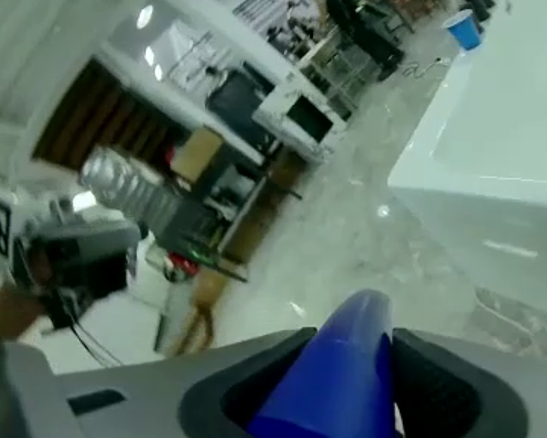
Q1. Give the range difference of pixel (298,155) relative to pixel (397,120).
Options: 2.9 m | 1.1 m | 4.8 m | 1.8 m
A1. 1.1 m

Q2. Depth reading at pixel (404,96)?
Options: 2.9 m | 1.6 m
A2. 1.6 m

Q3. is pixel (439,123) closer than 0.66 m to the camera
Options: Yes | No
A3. Yes

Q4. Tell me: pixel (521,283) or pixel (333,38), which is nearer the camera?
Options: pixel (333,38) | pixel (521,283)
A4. pixel (521,283)

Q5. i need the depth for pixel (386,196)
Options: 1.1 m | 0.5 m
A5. 1.1 m

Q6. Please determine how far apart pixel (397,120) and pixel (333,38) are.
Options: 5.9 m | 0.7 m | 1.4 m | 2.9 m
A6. 1.4 m

